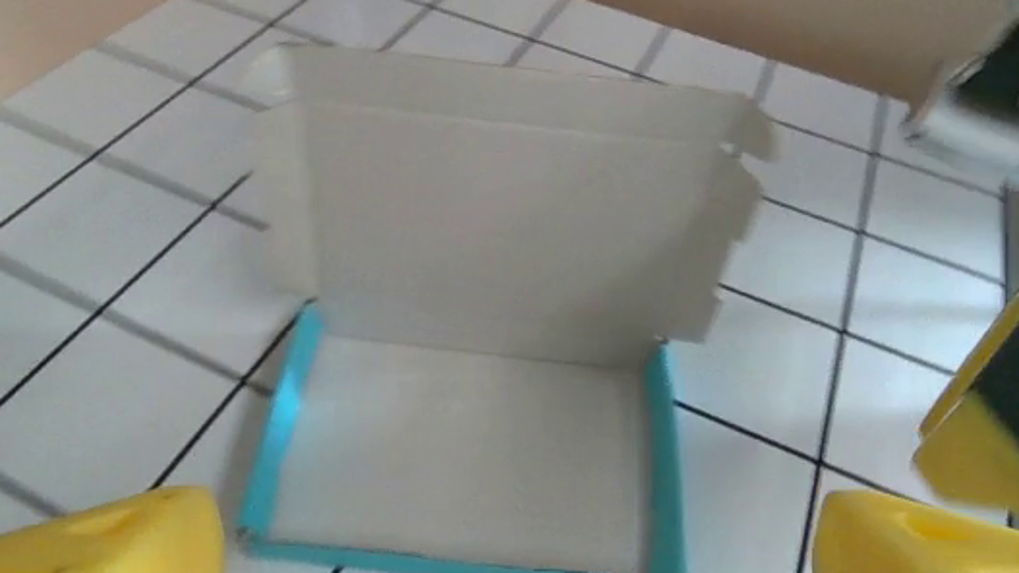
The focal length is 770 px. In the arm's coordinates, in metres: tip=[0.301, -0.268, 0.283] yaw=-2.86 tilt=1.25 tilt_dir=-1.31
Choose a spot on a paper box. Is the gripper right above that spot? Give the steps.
Paper box: pixel (472, 450)
Where the gripper would land: below the picture
Offset right in the picture ≈ 0.000 m
Offset up in the picture ≈ 0.168 m
Picture right, in the arm's axes = (cos(yaw), sin(yaw)) = (cos(-2.86), sin(-2.86)) = (-0.961, -0.278)
Picture up, in the arm's axes = (-sin(yaw), cos(yaw)) = (0.278, -0.961)
Move = offset right × picture right + offset up × picture up = 0.000 × (-0.961, -0.278) + 0.168 × (0.278, -0.961) = (0.047, -0.161) m
Goal = tip + move = (0.301, -0.268) + (0.047, -0.161) = (0.348, -0.429) m
Length of the move = √(0.047² + (-0.161)²) = 0.168 m
Lined up (within 0.02 m)? 0.168 ≥ 0.02, so no
